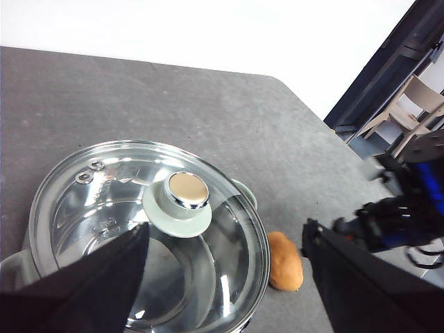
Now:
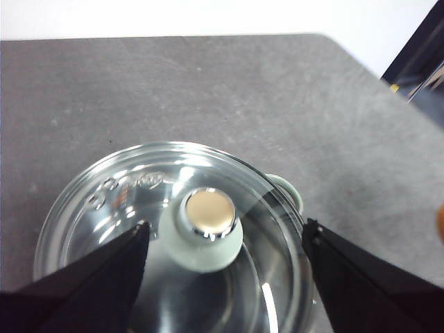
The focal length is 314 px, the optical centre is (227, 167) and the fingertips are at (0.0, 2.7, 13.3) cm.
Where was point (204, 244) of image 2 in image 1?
[179, 216]
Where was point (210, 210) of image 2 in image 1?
[188, 187]
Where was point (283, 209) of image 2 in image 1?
[246, 214]
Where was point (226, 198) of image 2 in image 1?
[201, 182]
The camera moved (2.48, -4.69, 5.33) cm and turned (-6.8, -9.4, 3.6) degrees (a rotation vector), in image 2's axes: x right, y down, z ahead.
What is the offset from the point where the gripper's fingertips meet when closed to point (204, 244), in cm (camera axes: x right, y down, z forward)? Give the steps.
In image 1: (179, 216)
Lens distortion: small
Without the rotation = (179, 216) rotated by (6.8, 9.4, -3.6) degrees = (233, 179)
Shift in y = 179 - 244 = -65 px
Pixels from centre = 179 - 167 = 12 px
Depth = (focal length * move down - pixels from centre * move ahead) / shift = (314 * (-4.69) - 12 * 5.33) / (-65) = (-1472.66 - 63.96) / (-65) = -1536.62 / (-65) = 23.6 cm
Right of the camera = (x - centre x) * depth / focal length = (204 - 227) * 23.6 / 314 = -1.7 cm
Down from the camera = (y - centre y) * depth / focal length = (244 - 167) * 23.6 / 314 = 5.8 cm
From the fingertips = (right, down, depth) - fingertips = (-1.7, 5.8, 23.6) - (0.0, 2.7, 13.3) = (-1.7, 3.1, 10.3) cm
If I closed now, would that point be between the fingertips? no
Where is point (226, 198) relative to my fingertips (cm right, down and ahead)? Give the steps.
In image 1: (201, 182)
Lens distortion: small
Without the rotation = (201, 182) rotated by (6.8, 9.4, -3.6) degrees = (252, 145)
Shift in y = 145 - 198 = -53 px
Pixels from centre = 145 - 167 = -22 px
Depth = (focal length * move down - pixels from centre * move ahead) / shift = (314 * (-4.69) - (-22) * 5.33) / (-53) = (-1472.66 - (-117.26)) / (-53) = -1355.4 / (-53) = 25.6 cm
Right of the camera = (x - centre x) * depth / focal length = (226 - 227) * 25.6 / 314 = -0.1 cm
Down from the camera = (y - centre y) * depth / focal length = (198 - 167) * 25.6 / 314 = 2.5 cm
From the fingertips = (right, down, depth) - fingertips = (-0.1, 2.5, 25.6) - (0.0, 2.7, 13.3) = (-0.1, -0.2, 12.3) cm
If I closed now, would that point be between the fingertips? no
